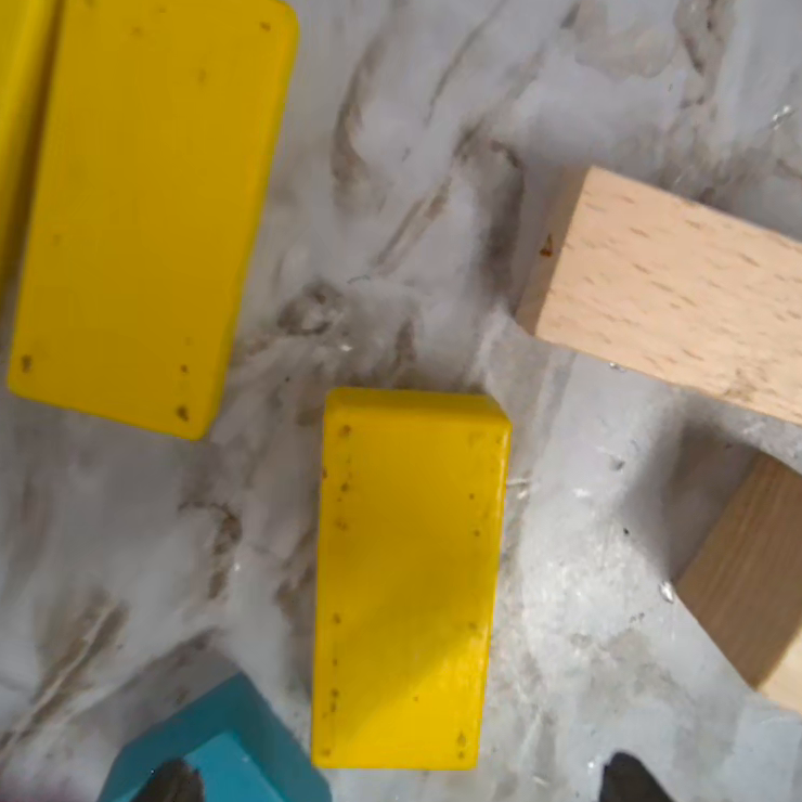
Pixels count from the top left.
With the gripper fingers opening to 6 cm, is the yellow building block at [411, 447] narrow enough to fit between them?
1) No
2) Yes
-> 2)
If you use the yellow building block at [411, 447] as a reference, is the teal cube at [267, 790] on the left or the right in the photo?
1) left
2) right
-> 1)
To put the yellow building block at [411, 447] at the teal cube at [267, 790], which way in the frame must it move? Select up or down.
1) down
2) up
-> 1)
